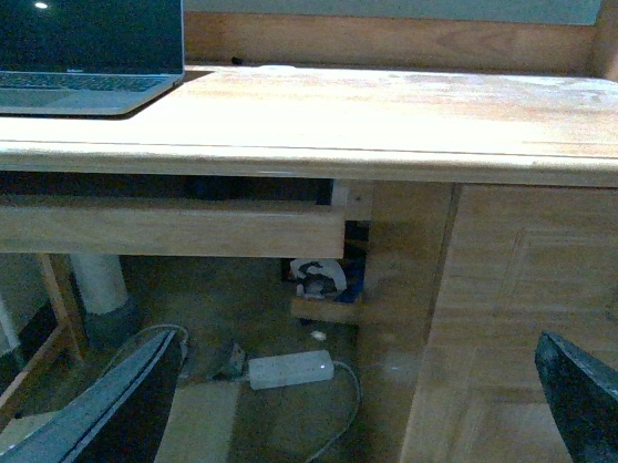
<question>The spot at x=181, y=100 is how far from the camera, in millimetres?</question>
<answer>488 millimetres</answer>
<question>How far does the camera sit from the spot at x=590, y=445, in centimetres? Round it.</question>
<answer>8 centimetres</answer>
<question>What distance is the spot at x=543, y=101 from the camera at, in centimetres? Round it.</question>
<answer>54 centimetres</answer>
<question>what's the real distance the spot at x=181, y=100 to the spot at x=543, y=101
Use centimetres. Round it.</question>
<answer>43 centimetres</answer>
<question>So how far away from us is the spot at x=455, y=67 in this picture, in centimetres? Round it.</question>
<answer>79 centimetres</answer>
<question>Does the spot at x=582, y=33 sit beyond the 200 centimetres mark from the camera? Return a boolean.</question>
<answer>false</answer>
